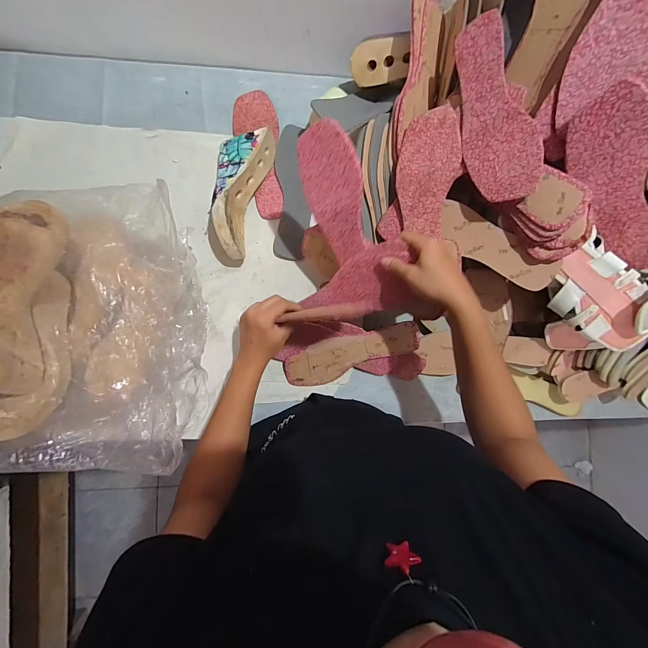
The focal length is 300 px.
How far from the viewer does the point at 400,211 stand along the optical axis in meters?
0.48

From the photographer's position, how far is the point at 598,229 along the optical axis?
1.349 ft

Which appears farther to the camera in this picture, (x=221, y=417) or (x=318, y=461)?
(x=318, y=461)

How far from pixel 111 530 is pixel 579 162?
178.7 centimetres

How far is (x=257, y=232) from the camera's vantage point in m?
0.57

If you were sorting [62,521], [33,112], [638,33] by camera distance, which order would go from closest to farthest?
[638,33] < [33,112] < [62,521]

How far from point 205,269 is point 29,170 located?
347 millimetres

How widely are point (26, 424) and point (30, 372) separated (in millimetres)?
70

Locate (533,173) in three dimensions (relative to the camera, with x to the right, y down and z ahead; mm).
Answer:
(259, -185, 370)

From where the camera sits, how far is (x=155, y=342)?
41.8 centimetres

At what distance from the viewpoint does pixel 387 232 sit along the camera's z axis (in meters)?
0.49

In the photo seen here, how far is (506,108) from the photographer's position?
0.38 meters

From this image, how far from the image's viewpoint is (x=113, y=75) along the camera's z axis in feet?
1.84

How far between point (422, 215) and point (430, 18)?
0.30 m

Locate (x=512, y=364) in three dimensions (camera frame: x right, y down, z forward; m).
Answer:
(0.343, 0.074, 0.550)

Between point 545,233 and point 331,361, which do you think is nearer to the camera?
point 545,233

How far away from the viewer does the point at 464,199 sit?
486mm

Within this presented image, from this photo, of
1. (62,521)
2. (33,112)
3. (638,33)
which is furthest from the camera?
(62,521)

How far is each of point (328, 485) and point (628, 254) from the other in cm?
53.4

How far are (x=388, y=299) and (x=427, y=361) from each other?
199mm

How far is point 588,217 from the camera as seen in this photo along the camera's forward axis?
37.0cm

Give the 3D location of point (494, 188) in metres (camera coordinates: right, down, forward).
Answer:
(0.226, -0.180, 0.398)

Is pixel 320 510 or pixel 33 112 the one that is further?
pixel 33 112
